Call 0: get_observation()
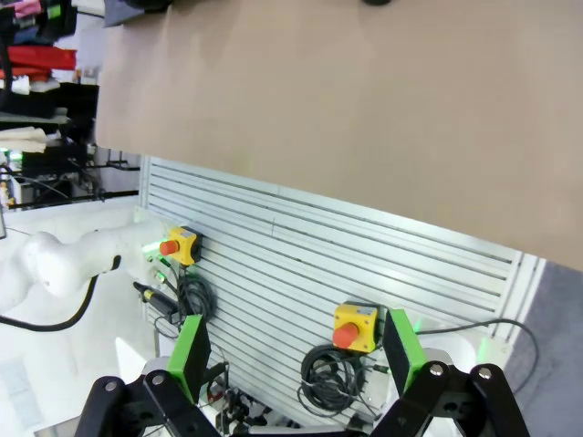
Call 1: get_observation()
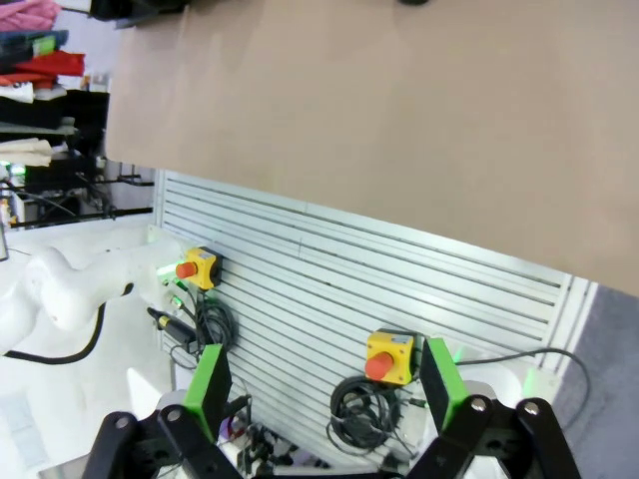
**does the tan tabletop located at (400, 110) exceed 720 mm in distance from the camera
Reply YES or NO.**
NO

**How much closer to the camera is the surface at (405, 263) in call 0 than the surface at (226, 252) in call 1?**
271 mm

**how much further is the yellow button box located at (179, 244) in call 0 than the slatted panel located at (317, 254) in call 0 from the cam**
about 146 mm

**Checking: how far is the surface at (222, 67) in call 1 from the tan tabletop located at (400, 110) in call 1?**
about 347 mm

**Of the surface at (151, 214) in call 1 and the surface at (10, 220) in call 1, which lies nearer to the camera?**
the surface at (151, 214) in call 1

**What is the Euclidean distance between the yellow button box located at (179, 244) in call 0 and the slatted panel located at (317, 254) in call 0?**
about 368 mm

